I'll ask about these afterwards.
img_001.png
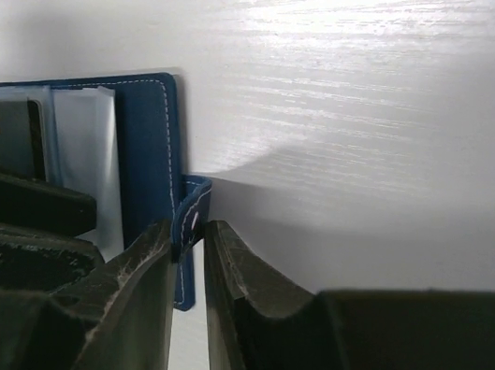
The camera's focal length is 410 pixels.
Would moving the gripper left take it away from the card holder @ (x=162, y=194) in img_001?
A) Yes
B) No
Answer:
B
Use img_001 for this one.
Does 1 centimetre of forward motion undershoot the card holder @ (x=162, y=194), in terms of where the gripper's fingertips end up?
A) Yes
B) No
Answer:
A
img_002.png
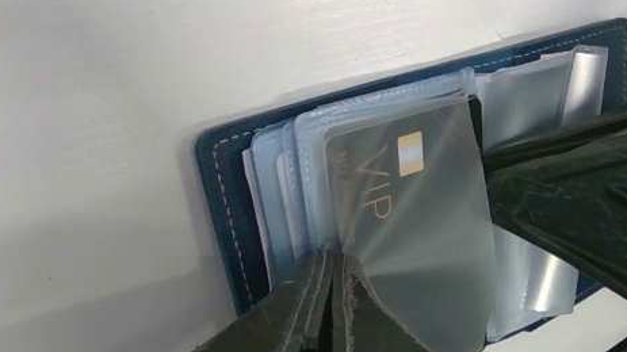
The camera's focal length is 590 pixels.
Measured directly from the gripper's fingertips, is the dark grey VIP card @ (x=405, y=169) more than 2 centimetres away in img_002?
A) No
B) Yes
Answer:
B
